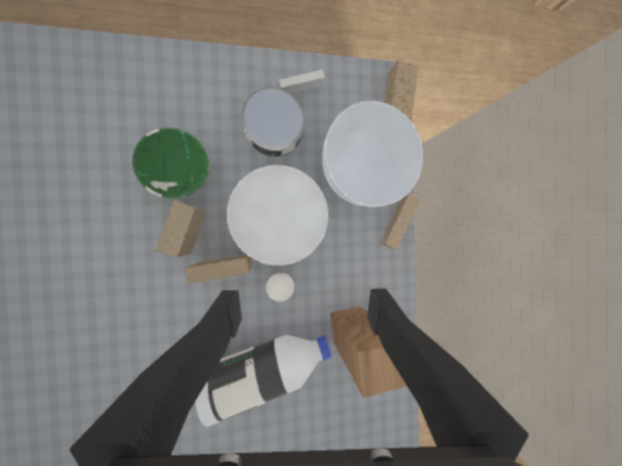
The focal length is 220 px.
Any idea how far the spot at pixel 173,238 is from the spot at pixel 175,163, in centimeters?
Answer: around 11.3 centimeters
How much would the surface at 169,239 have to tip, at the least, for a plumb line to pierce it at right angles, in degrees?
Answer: around 0 degrees
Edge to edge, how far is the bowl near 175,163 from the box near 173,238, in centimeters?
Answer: around 0.6 centimeters
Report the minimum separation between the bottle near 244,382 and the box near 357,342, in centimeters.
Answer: around 1.4 centimeters
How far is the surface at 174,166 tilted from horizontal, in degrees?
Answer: around 0 degrees
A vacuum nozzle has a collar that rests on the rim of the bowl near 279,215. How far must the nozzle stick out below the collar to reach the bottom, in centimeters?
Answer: around 3.0 centimeters
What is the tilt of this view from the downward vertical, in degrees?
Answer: around 10 degrees
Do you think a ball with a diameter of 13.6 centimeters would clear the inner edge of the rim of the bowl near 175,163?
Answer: no
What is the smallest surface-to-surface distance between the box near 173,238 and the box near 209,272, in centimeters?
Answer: around 1.6 centimeters
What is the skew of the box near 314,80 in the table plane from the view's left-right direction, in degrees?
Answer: around 19 degrees
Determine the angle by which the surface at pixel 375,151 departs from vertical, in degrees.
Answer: around 90 degrees
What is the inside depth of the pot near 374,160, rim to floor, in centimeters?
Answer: around 5.9 centimeters
